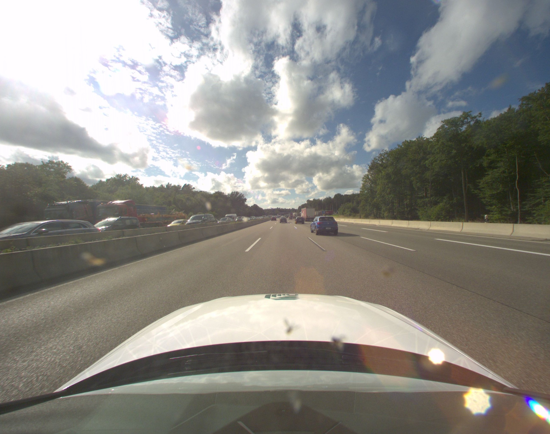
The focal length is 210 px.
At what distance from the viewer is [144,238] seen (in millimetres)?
9149

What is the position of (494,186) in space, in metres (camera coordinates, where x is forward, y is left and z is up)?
(42.72, -44.83, 6.03)

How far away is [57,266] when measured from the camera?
5.49m

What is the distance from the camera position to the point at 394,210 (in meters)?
76.0

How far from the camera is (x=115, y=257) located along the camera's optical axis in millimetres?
7322

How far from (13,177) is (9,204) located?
12.9 feet

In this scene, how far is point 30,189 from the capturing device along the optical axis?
30.5 metres

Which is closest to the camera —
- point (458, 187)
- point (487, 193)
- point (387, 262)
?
point (387, 262)

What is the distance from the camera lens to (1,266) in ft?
14.7

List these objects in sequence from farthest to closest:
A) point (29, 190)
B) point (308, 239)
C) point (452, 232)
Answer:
point (29, 190) > point (452, 232) > point (308, 239)

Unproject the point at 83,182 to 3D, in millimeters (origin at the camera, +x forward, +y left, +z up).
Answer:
(50559, 47921, 8145)

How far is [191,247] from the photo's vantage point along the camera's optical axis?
10634 millimetres

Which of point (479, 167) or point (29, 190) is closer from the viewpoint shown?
point (29, 190)

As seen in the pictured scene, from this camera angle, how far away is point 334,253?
8.25 meters

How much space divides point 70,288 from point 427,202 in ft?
249

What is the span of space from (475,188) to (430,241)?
2236 inches

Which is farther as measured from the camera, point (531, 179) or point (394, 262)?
point (531, 179)

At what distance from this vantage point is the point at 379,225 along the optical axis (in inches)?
1146

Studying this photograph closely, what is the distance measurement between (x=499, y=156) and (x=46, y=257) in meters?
66.5

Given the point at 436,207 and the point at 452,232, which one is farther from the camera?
the point at 436,207

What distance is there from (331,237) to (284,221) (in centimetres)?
3467

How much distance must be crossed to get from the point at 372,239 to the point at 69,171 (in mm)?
90227

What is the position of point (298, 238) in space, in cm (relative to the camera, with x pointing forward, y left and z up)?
(1438, -135, -157)
